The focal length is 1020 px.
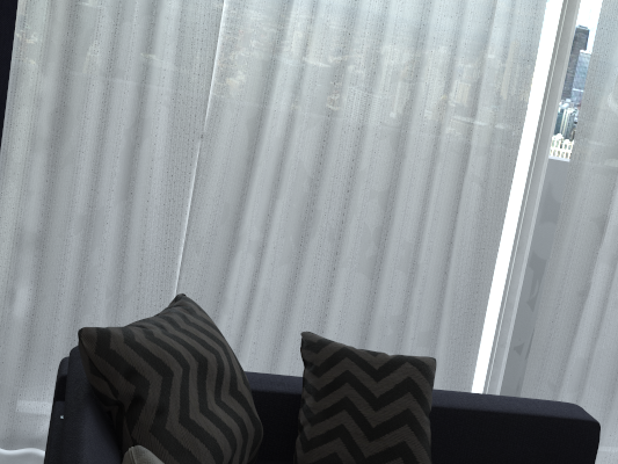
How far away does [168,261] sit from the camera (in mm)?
3443

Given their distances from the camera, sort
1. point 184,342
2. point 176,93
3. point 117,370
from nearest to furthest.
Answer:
point 117,370
point 184,342
point 176,93

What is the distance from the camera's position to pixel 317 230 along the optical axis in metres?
3.53

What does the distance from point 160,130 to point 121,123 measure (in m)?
0.12

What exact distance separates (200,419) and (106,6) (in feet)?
4.78

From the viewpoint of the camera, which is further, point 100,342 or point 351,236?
point 351,236

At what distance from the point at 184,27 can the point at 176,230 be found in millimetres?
658

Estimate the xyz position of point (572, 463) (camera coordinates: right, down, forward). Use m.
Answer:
(0.82, 0.72, 3.15)

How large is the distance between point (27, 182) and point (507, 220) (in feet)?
5.52

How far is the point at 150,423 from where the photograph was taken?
237 centimetres

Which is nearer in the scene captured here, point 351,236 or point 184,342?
point 184,342

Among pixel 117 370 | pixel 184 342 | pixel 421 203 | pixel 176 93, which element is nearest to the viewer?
pixel 117 370

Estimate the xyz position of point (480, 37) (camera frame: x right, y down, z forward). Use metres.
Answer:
(0.59, -0.67, 3.47)

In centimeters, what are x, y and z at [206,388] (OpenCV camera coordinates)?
(-25, 38, 256)

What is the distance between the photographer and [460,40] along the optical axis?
11.5 feet

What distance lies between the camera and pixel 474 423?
305 centimetres

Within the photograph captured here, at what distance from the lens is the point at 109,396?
7.77ft

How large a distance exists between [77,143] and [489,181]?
1403mm

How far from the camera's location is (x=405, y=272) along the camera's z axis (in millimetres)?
3614

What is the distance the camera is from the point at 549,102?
12.0ft

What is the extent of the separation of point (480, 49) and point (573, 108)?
1.80ft

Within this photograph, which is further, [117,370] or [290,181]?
[290,181]

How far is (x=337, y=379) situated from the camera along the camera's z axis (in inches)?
112
